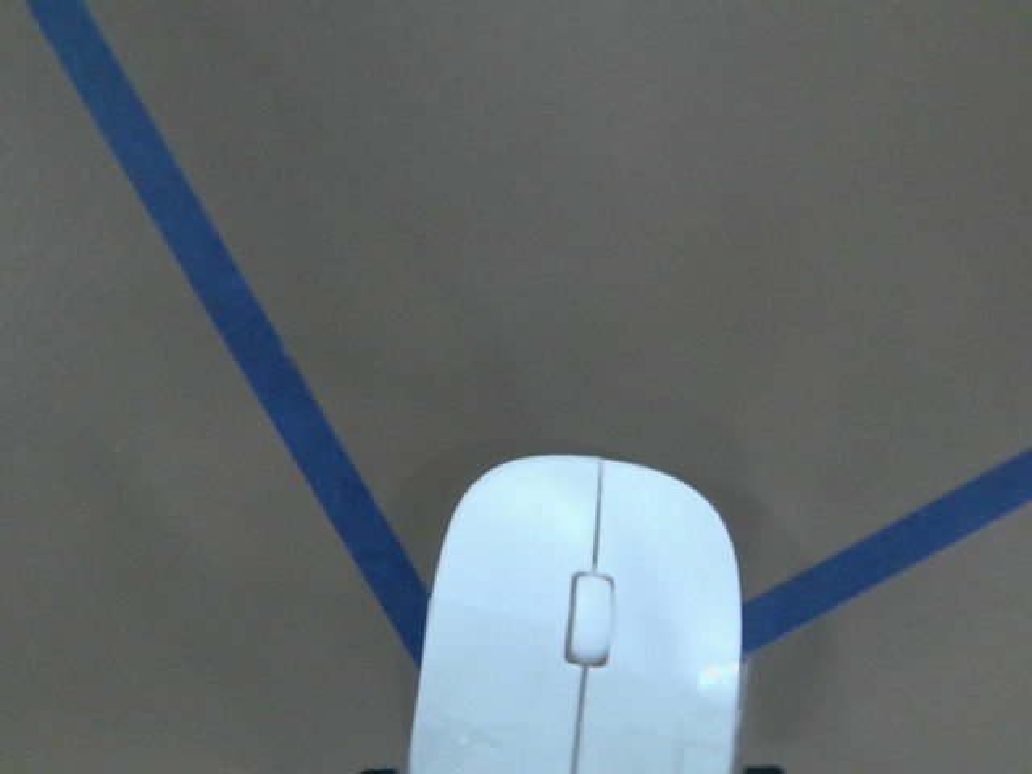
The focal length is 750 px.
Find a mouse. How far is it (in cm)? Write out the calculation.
Position in the image: (582, 645)
Opposite edges: (428, 614), (740, 614)
Size in pixels = 740 - 428 = 312 px
Physical size ~ 5.6 cm
Distance from the camera = focal length * physical size / size in pixels = 750 * 5.6 / 312 = 13.5 cm
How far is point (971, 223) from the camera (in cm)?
15.1
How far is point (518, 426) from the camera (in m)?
0.156
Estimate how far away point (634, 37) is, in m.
0.148
